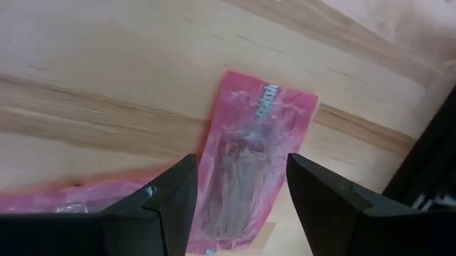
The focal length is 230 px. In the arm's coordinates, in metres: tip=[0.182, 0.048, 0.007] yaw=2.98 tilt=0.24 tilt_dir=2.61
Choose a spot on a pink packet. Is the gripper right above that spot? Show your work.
Pink packet: pixel (249, 171)
Spot straight below the gripper: (237, 144)
Gap right in the image ≈ 0.007 m
Gap up in the image ≈ -0.018 m
Image right, in the arm's axes = (cos(yaw), sin(yaw)) = (cos(2.98), sin(2.98)) = (-0.987, 0.161)
Image up, in the arm's axes = (-sin(yaw), cos(yaw)) = (-0.161, -0.987)
Move = gap right × image right + gap up × image up = 0.007 × (-0.987, 0.161) + (-0.018) × (-0.161, -0.987) = (-0.004, 0.019) m
Goal = tip + move = (0.182, 0.048) + (-0.004, 0.019) = (0.178, 0.067) m
Length of the move = √((-0.004)² + 0.019²) = 0.019 m
Lined up (within 0.02 m)? 0.019 < 0.02, so yes
